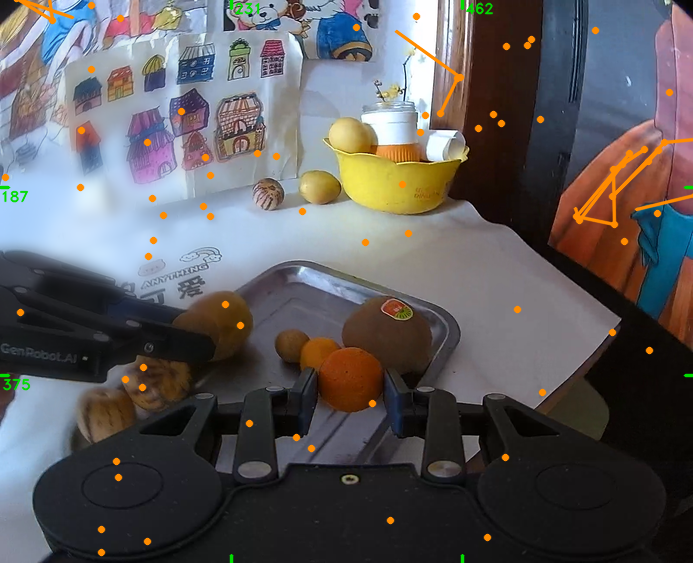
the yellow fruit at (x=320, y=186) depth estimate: 472 mm
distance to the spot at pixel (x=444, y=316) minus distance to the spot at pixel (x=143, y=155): -104 mm
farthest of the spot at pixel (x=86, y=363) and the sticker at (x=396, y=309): The sticker at (x=396, y=309)
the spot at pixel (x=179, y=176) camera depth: 414 mm
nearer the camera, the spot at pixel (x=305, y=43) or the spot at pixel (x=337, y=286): The spot at pixel (x=337, y=286)
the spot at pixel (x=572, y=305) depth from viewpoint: 316 mm
